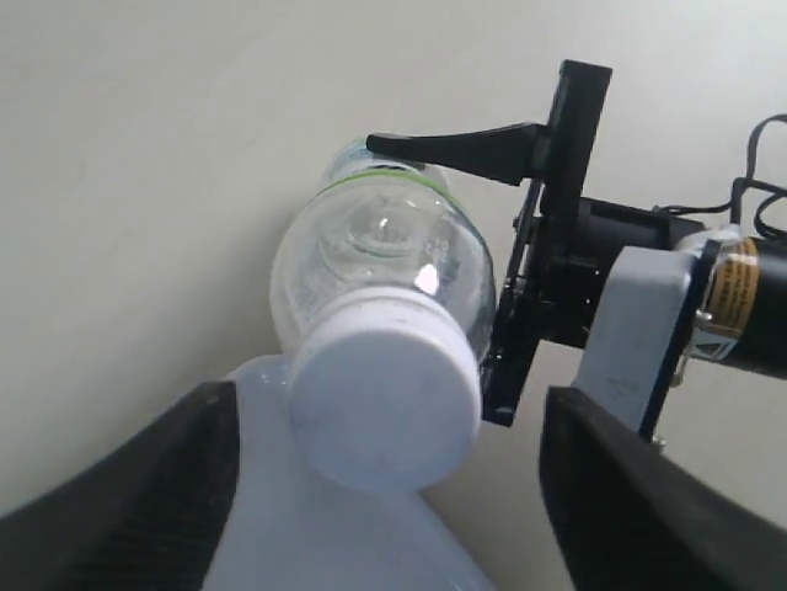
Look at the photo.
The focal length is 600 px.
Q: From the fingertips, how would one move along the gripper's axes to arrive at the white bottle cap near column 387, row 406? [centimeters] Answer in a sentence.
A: It needs 0.2 centimeters left, 0.7 centimeters up and 0.2 centimeters back.
